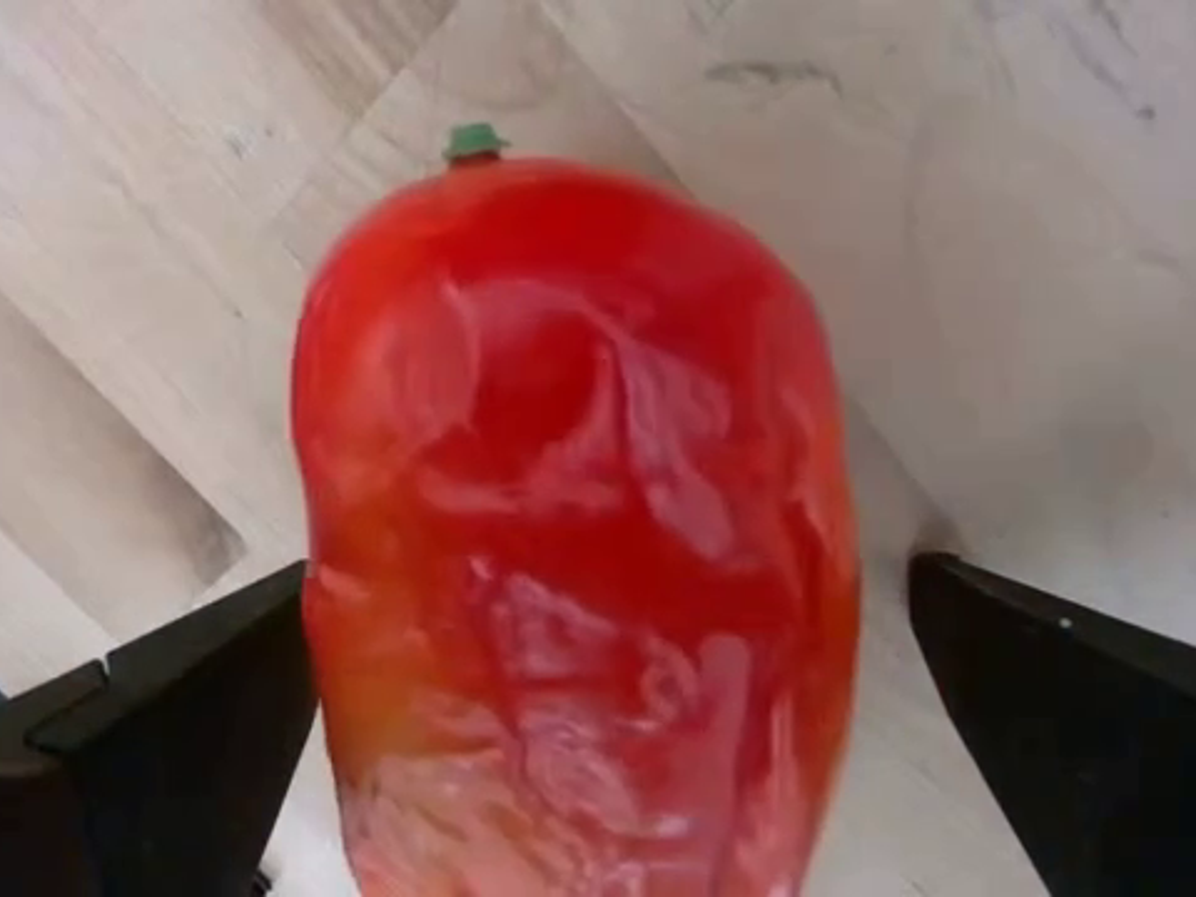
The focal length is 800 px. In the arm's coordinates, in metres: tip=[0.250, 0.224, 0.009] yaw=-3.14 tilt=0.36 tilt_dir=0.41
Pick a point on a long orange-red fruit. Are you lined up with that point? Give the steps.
Long orange-red fruit: at (579, 522)
Going straight down, the gripper lands at: (621, 590)
Error right in the image: about 0.001 m
Error up in the image: about 0.029 m
Image right, in the arm's axes = (cos(yaw), sin(yaw)) = (cos(-3.14), sin(-3.14)) = (-1.000, -0.002)
Image up, in the arm's axes = (-sin(yaw), cos(yaw)) = (0.002, -1.000)
Move = error right * image right + error up * image up = 0.001 * (-1.000, -0.002) + 0.029 * (0.002, -1.000) = (-0.001, -0.029) m
New position = tip + move = (0.250, 0.224) + (-0.001, -0.029) = (0.249, 0.195) m
Length of the move = sqrt((-0.001)^2 + (-0.029)^2) = 0.029 m
Lined up (within 0.02 m)? 0.029 >= 0.02, so no
